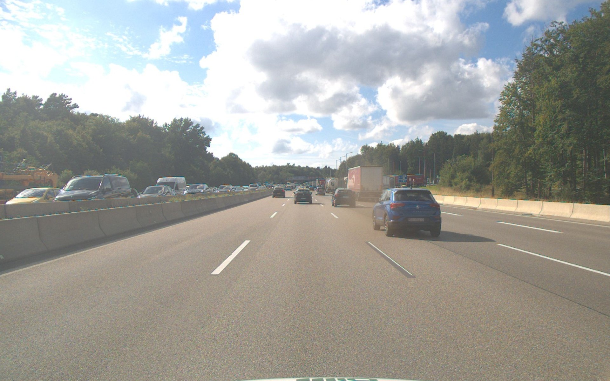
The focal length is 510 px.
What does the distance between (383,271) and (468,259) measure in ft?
8.59

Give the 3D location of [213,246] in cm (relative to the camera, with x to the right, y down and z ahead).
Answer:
(-253, 148, 1345)

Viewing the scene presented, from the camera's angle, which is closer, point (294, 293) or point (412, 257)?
point (294, 293)

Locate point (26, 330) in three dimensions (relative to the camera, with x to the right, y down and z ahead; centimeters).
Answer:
(-304, 146, 550)

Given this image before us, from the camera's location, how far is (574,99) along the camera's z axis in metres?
71.7

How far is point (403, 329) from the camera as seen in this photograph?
5.71m

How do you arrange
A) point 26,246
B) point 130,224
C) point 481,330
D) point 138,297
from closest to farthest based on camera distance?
point 481,330, point 138,297, point 26,246, point 130,224

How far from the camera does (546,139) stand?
78510 millimetres

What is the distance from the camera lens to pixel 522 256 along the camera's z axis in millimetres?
11861

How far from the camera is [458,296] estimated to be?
7.36 metres

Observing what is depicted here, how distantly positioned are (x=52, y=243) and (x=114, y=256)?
1812mm

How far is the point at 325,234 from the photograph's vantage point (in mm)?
17053

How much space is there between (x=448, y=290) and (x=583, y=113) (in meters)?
73.8

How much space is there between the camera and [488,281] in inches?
341

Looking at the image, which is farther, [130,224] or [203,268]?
[130,224]

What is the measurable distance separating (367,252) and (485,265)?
296cm

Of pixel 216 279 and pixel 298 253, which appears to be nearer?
pixel 216 279

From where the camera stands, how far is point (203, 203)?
3091cm

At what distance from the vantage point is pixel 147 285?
807cm

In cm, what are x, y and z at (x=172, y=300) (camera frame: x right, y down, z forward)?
(-186, 146, 694)

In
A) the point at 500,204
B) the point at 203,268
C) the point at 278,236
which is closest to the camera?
the point at 203,268

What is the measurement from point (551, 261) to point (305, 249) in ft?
18.7

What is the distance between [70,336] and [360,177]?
53.6 meters
